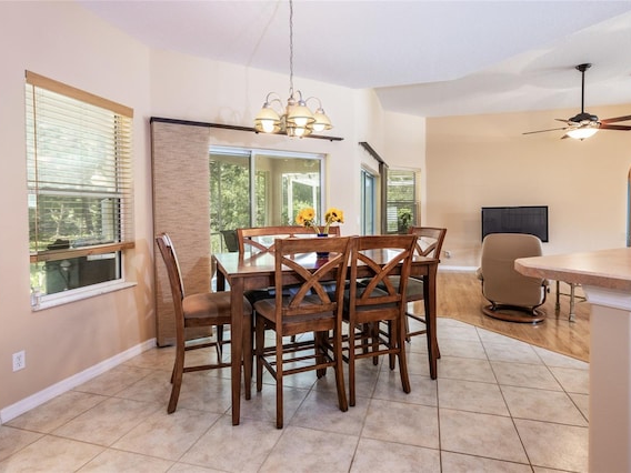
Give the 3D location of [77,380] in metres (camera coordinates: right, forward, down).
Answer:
(-1.70, 2.63, 1.03)

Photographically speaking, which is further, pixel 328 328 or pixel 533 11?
pixel 533 11

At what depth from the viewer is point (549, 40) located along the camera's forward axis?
3431 mm

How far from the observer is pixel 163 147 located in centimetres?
335

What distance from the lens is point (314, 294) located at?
2653 millimetres

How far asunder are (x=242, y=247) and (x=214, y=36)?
182 centimetres

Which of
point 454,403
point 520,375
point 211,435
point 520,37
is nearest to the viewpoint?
point 211,435

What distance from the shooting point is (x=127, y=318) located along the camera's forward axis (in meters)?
3.14

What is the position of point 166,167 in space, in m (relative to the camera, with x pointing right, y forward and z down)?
(-1.36, 3.38, -0.63)

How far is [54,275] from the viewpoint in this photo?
262cm

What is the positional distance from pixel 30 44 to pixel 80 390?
2.29 metres

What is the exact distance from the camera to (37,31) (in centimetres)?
234

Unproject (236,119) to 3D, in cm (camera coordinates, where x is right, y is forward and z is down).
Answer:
(-82, 385, -121)

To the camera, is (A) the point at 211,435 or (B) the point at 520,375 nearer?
(A) the point at 211,435

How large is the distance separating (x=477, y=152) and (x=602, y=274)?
7.17 metres

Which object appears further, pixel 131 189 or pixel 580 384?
pixel 131 189

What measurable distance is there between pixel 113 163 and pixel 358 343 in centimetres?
267

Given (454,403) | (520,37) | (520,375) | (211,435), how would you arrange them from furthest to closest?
(520,37) → (520,375) → (454,403) → (211,435)

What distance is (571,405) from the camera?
7.82ft

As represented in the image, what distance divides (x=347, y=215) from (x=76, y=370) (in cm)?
315

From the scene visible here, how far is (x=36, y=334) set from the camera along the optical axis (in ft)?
7.78

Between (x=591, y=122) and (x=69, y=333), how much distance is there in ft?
21.3

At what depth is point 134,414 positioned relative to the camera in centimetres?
224
